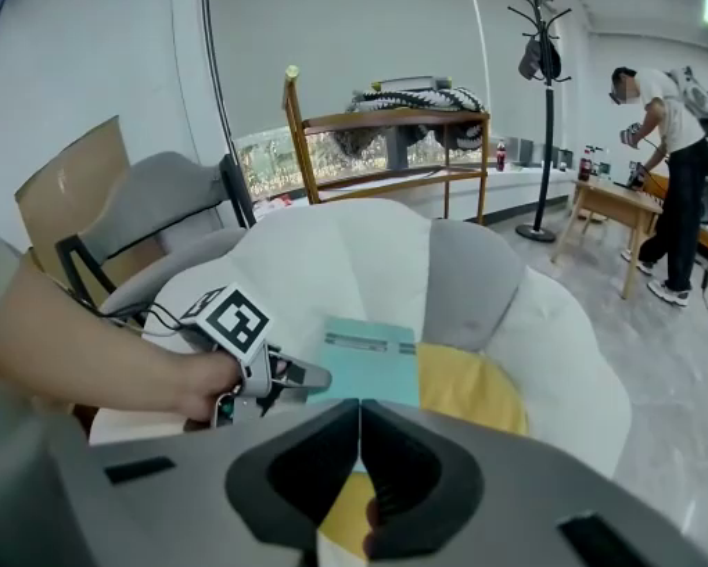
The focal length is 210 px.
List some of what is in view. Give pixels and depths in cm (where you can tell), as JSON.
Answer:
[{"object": "person", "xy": [662, 122]}, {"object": "book", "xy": [372, 359], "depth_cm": 34.0}, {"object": "black coat stand", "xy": [545, 81]}]

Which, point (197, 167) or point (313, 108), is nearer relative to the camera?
point (197, 167)

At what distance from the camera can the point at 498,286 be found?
1.375 feet

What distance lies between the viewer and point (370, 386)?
30.4 cm

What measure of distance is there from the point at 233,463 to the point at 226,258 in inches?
15.98

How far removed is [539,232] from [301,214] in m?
1.648

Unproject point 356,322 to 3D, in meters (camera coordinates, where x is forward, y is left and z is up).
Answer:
(0.399, -0.005, -0.075)

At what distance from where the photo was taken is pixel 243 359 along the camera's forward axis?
7.28 inches

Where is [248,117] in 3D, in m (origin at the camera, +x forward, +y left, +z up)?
(0.779, 0.478, 0.767)

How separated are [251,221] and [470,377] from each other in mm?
617

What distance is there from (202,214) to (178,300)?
1.857 feet

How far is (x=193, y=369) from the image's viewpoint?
0.174 meters

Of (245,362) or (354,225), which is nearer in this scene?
(245,362)

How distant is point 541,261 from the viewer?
3.154 ft

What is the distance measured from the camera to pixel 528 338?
1.084 ft

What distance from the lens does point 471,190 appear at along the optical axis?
1.238 metres

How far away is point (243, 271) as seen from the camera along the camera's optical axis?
1.226 feet

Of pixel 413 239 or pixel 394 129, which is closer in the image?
pixel 413 239
